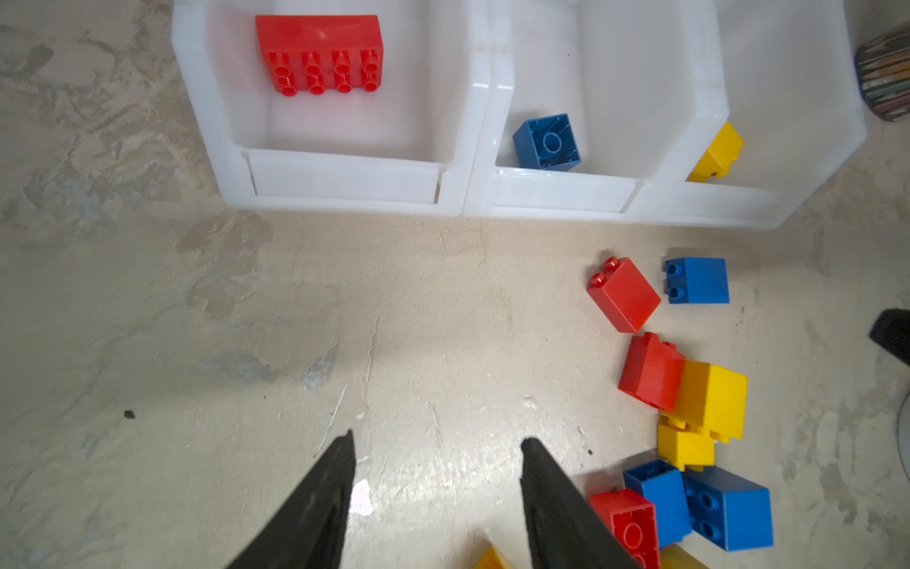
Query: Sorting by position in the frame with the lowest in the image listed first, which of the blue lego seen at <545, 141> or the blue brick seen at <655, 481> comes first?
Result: the blue brick
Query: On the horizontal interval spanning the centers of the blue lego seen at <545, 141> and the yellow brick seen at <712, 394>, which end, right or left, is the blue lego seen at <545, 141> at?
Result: left
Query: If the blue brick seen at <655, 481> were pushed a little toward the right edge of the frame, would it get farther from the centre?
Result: yes
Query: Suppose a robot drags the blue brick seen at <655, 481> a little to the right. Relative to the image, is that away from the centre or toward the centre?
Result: away from the centre
